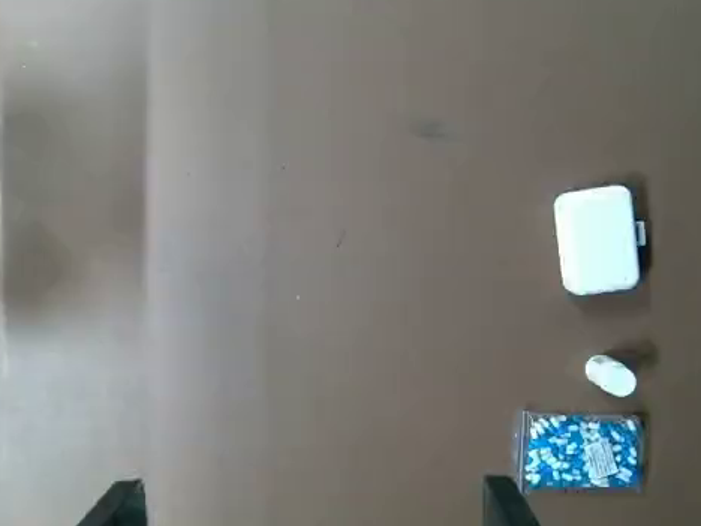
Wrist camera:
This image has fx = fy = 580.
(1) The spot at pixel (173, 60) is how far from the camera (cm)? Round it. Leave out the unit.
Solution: 63
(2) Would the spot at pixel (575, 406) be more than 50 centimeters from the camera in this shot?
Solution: yes
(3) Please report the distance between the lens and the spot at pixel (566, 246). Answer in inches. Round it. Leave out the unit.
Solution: 24
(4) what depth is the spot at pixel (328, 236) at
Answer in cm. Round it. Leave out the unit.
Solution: 63
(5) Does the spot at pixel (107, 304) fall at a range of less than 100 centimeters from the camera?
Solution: yes
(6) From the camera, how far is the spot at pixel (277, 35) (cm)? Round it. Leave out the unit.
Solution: 62
